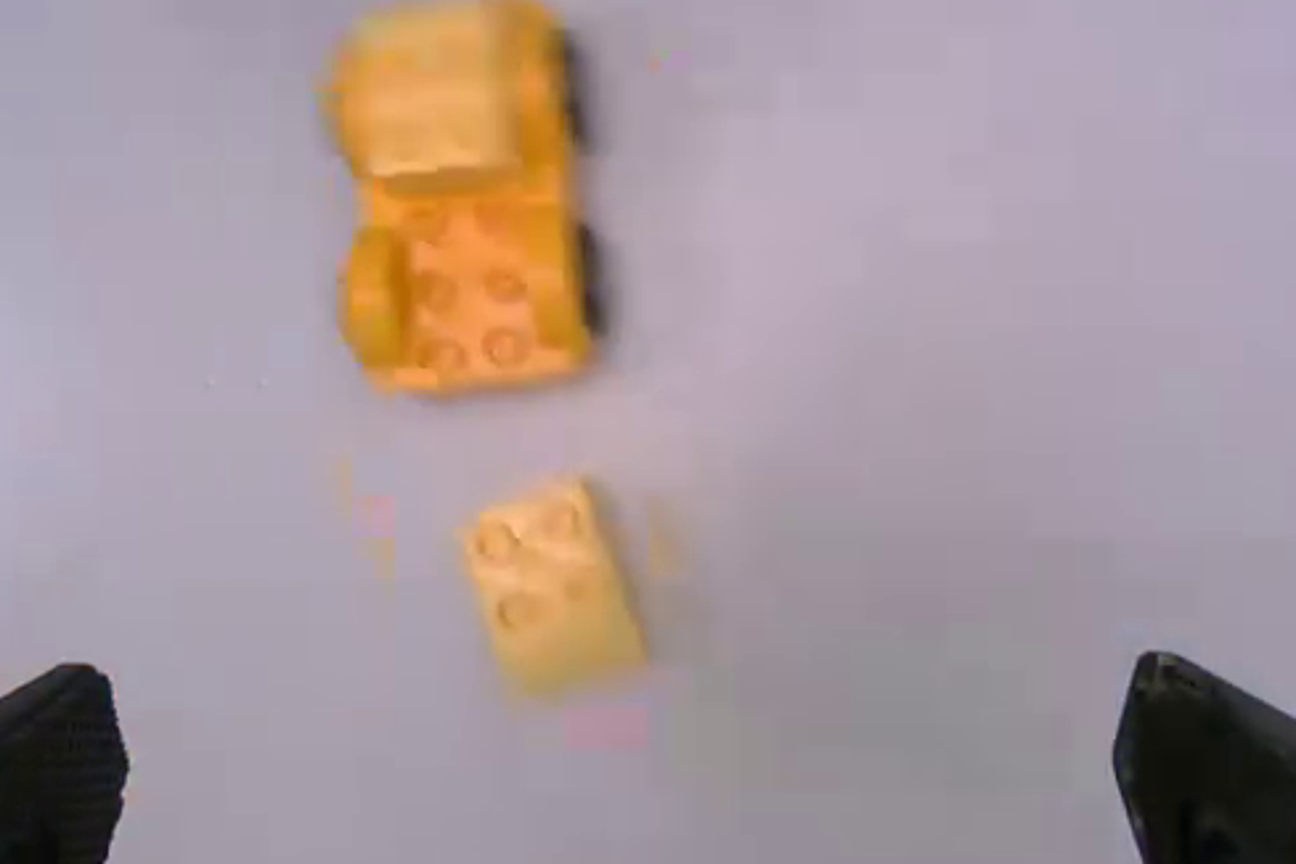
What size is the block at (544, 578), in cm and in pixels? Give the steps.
Physical span ≈ 4.6 cm
Opposite edges: (517, 501), (583, 685)
Span in the image = √((583 − 517)² + (685 − 501)²) = 195 px
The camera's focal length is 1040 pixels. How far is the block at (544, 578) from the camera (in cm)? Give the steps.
Distance = focal length × physical span / span in the image = 1040 × 4.6 / 195 = 24.5 cm
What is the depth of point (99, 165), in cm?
28.9
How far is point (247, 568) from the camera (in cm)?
27.1
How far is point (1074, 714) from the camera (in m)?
0.239
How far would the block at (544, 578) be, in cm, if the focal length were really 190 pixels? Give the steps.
Distance = focal length × physical span / span in the image = 190 × 4.6 / 195 = 4.5 cm
